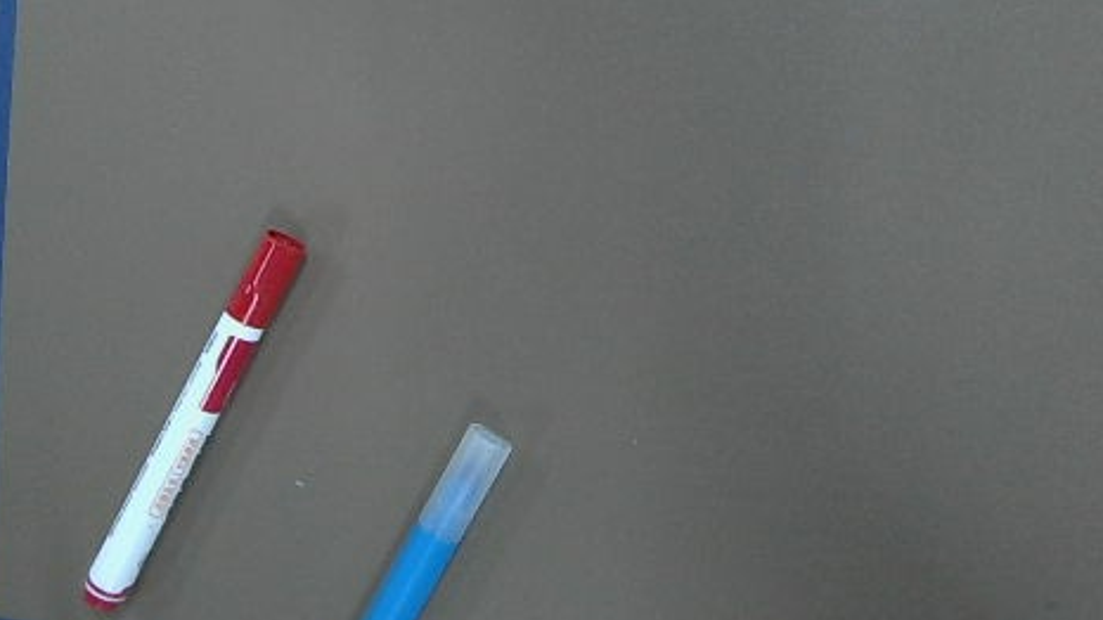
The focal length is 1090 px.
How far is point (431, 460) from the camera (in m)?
0.361
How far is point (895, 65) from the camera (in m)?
0.331
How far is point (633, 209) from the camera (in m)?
0.349
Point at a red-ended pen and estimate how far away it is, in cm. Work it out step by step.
Pixel: (271, 273)
Edge pixels: (95, 607), (288, 237)
Apparent size = sqrt((288 - 95)^2 + (607 - 237)^2) = 417 px
Physical size ≈ 14.4 cm
Depth = focal length * physical size / apparent size = 1090 * 14.4 / 417 = 37.6 cm
